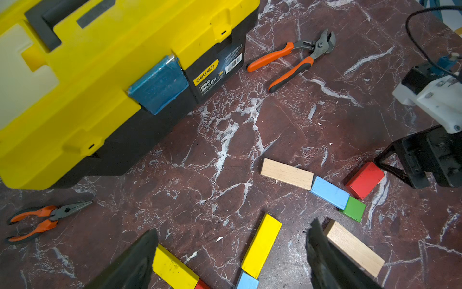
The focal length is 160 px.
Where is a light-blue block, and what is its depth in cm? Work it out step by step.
Location: (324, 190)
Edge pixels: (325, 200), (334, 185)
Span in pixels = sqrt((334 - 325)**2 + (200 - 185)**2) = 17 px
Actual span ~ 3.0 cm
Distance = focal length * actual span / span in pixels = 160 * 3.0 / 17 = 28.2 cm
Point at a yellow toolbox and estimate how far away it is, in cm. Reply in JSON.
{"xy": [109, 67], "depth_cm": 15.5}
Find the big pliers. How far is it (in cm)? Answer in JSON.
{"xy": [321, 47], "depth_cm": 34.1}
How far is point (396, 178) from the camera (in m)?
0.295
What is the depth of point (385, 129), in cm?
31.4
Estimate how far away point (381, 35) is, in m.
0.355
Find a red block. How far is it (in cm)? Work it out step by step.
Location: (366, 179)
Edge pixels: (352, 194), (377, 167)
Span in pixels = sqrt((377 - 352)**2 + (194 - 167)**2) = 37 px
Actual span ~ 6.5 cm
Distance = focal length * actual span / span in pixels = 160 * 6.5 / 37 = 28.1 cm
